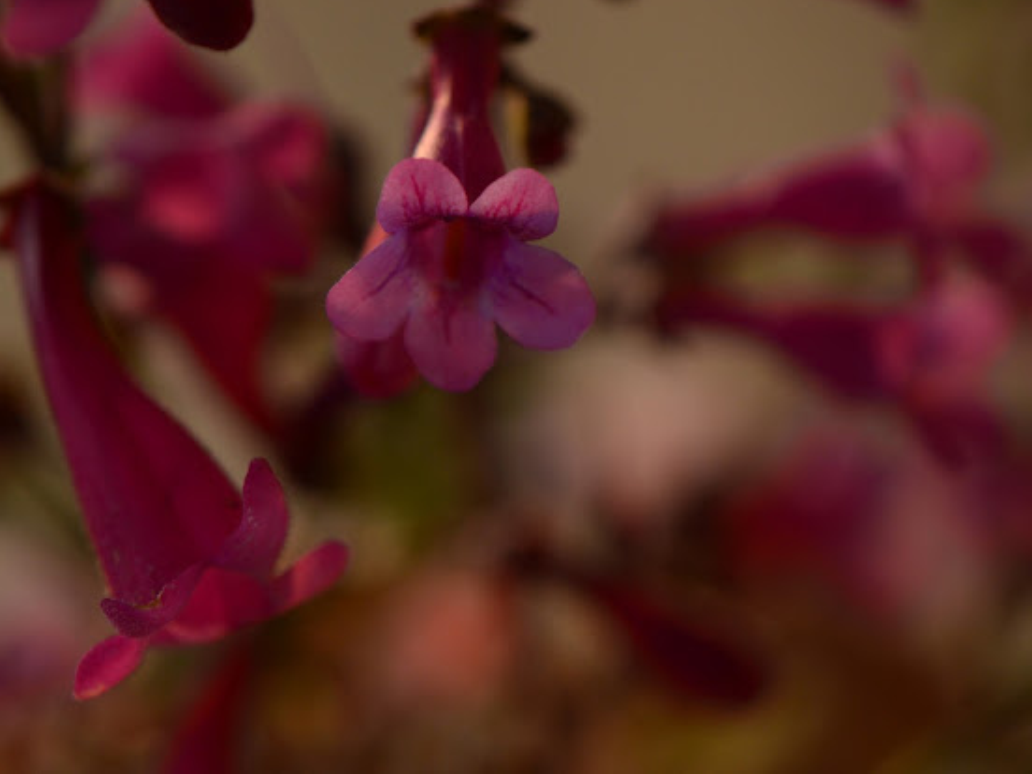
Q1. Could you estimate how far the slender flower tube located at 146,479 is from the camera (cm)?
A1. 7.0 centimeters

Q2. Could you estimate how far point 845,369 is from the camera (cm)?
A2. 8.7 centimeters

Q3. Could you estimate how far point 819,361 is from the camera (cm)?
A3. 8.9 centimeters

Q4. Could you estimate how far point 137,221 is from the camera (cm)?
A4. 8.3 centimeters

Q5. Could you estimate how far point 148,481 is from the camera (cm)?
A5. 7.0 centimeters

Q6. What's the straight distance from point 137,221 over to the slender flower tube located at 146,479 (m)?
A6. 0.016 meters

